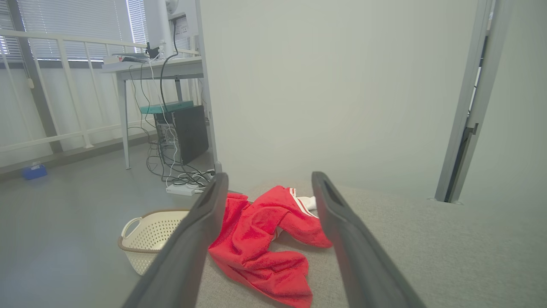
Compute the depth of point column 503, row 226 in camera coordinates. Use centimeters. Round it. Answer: ~36 centimeters.
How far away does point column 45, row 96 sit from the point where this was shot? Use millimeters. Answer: ~1806 millimeters.
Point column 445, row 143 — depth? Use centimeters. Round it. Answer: ~65 centimeters.
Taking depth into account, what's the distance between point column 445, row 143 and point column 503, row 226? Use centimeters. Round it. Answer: ~36 centimeters.
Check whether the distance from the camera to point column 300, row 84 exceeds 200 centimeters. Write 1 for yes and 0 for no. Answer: 0
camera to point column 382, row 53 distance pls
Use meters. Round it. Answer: ~0.65 meters.
